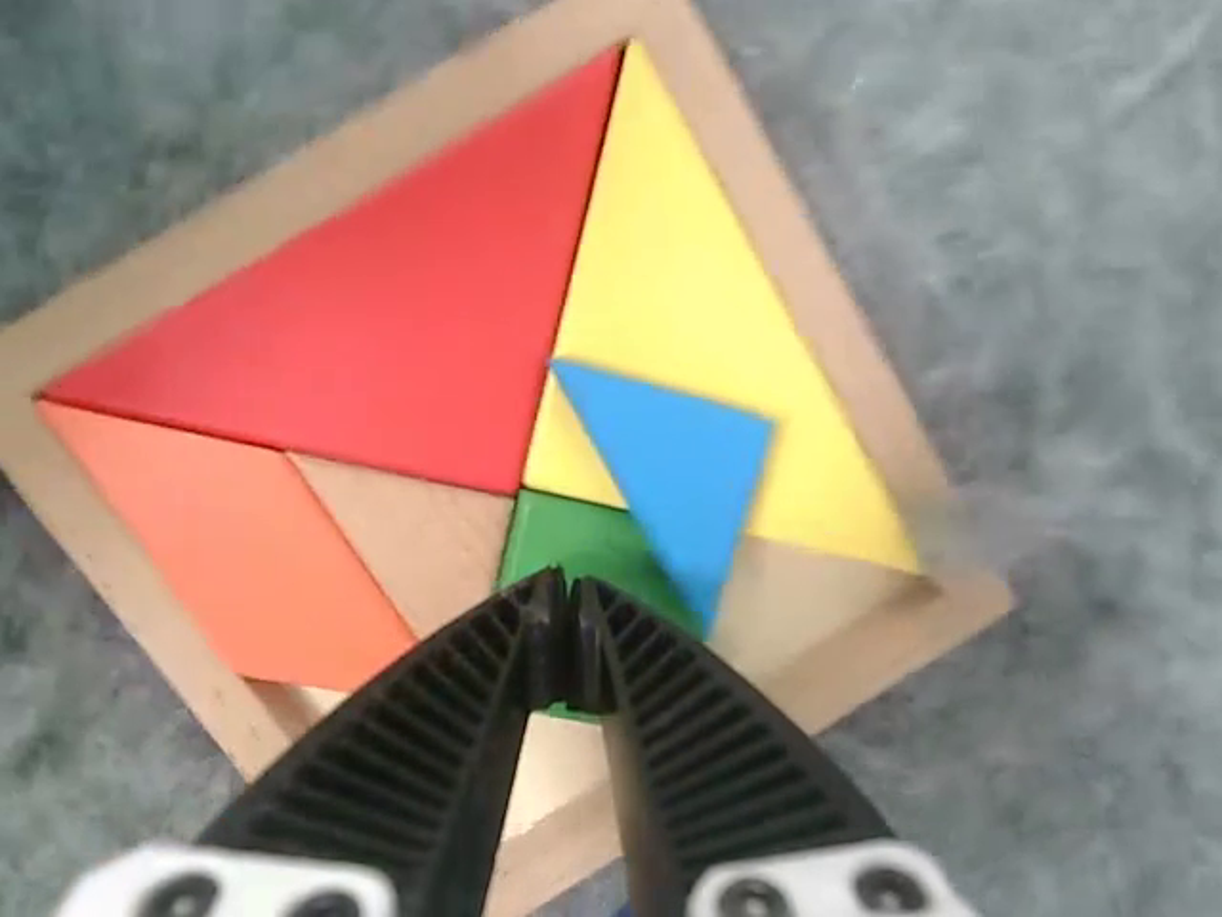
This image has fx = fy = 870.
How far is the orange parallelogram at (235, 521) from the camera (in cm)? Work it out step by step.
True span ≈ 2.5 cm
Endpoints: (163, 573), (301, 474)
Span in the image = √((301 - 163)² + (573 - 474)²) = 170 px
Depth = focal length × true span / span in the image = 870 × 2.5 / 170 = 12.8 cm
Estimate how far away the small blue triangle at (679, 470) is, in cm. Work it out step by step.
True span ≈ 2.6 cm
Endpoints: (627, 500), (771, 420)
Span in the image = √((771 - 627)² + (500 - 420)²) = 165 px
Depth = focal length × true span / span in the image = 870 × 2.6 / 165 = 13.7 cm
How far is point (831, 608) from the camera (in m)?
0.152
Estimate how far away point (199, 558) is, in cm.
13.1
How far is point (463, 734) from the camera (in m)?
0.095
